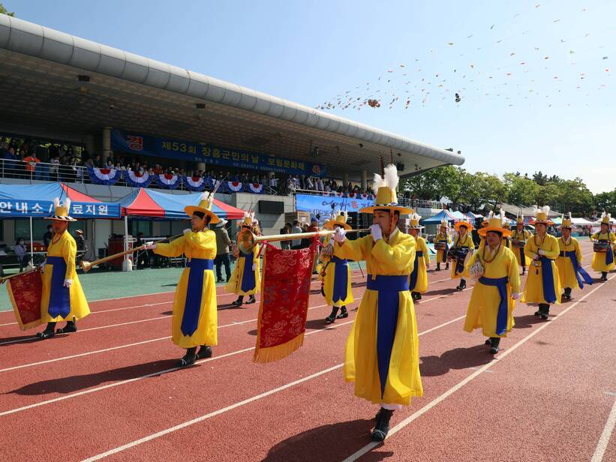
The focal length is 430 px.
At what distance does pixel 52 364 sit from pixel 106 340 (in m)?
1.34

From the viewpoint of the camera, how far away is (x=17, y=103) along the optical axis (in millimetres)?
21143

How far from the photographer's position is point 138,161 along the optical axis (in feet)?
90.0

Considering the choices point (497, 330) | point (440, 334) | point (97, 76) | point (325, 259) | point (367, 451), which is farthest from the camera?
point (97, 76)

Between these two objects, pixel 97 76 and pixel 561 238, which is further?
pixel 97 76

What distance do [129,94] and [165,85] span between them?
2.20 m

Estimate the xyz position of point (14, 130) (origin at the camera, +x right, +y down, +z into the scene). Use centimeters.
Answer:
(-1660, -568, 2508)

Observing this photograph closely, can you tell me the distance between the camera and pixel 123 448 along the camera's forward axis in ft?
11.8

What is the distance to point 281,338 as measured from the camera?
4.02 m

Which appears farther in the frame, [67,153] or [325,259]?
[67,153]

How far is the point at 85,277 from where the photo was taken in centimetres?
1570

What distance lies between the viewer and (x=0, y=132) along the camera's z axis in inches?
982

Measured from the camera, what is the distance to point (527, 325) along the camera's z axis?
315 inches

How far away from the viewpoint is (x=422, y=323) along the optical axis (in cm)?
820

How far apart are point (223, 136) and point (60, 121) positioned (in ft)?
29.4

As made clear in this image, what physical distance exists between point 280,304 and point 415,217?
977cm

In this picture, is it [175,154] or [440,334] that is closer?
[440,334]

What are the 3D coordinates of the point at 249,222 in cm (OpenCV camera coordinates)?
(-130, -19, 971)

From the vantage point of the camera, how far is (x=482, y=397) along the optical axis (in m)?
4.55

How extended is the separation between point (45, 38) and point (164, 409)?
1700 centimetres

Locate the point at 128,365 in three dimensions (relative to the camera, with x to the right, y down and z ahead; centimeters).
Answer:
(-235, 177, 577)

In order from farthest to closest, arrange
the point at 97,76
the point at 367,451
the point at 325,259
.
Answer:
the point at 97,76
the point at 325,259
the point at 367,451

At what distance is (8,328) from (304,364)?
19.5ft
